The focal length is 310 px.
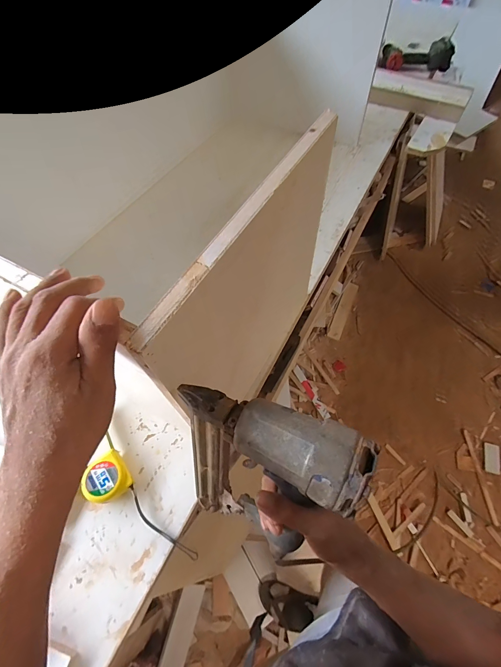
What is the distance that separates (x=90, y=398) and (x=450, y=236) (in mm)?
2059

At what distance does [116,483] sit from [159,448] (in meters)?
0.082

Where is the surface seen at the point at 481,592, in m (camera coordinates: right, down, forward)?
(0.749, 0.843, 1.023)

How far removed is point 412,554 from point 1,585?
1304 mm

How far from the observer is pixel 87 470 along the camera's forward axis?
1.590 ft

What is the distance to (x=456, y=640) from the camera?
0.867 ft

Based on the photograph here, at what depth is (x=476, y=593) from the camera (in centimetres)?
101.8

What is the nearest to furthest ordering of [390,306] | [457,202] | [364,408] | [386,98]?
[386,98]
[364,408]
[390,306]
[457,202]

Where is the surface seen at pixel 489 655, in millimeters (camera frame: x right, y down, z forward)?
(193, 261, 255)

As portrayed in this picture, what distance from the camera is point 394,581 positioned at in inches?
11.17

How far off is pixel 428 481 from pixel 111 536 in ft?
3.826

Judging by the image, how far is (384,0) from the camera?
0.695 metres

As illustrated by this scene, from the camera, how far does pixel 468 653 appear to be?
0.258 meters

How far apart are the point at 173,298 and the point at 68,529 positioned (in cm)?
44.9

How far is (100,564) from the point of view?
18.01 inches

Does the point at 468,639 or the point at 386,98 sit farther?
the point at 386,98

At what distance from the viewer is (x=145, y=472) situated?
0.515m

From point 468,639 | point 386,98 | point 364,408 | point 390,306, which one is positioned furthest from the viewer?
point 390,306

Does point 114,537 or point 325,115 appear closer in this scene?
point 325,115

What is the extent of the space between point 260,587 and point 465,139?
7.402 ft

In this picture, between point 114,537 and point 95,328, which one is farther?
point 114,537

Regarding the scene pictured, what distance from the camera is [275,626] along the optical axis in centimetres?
99.2

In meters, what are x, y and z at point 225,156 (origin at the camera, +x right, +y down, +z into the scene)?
(-0.068, -0.483, 0.859)
